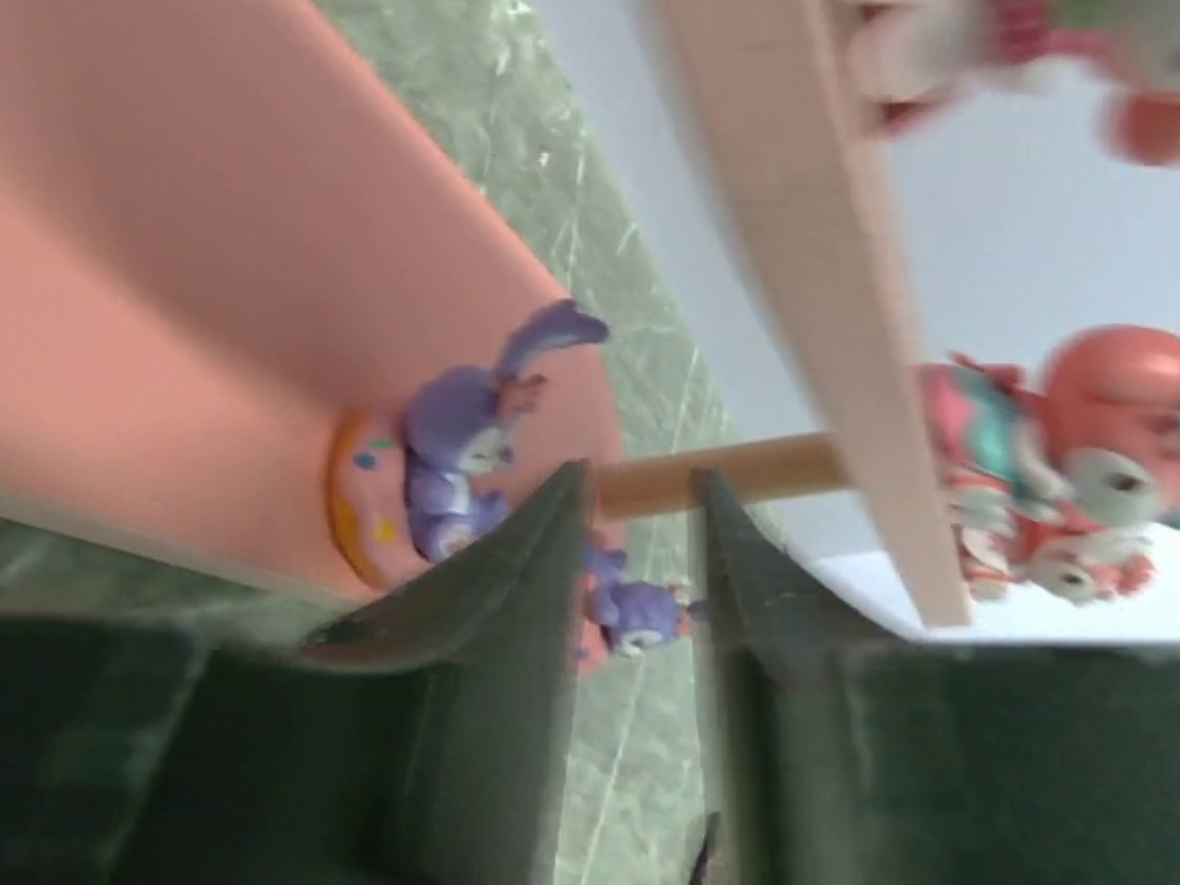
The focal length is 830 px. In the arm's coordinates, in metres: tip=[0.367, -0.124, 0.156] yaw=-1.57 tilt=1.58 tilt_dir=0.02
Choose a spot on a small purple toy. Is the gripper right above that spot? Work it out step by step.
Small purple toy: at (459, 421)
Spot straight below the gripper: (54, 589)
Gap right in the picture ≈ 0.035 m
Gap up in the picture ≈ 0.057 m
Picture right, in the arm's axes = (cos(yaw), sin(yaw)) = (cos(-1.57), sin(-1.57)) = (0.001, -1.000)
Picture up, in the arm's axes = (-sin(yaw), cos(yaw)) = (1.000, 0.001)
Move = gap right × picture right + gap up × picture up = 0.035 × (0.001, -1.000) + 0.057 × (1.000, 0.001) = (0.057, -0.035) m
Goal = tip + move = (0.367, -0.124) + (0.057, -0.035) = (0.424, -0.159) m
Distance to move = √(0.057² + (-0.035)²) = 0.067 m
Lined up (within 0.02 m)? 0.067 ≥ 0.02, so no
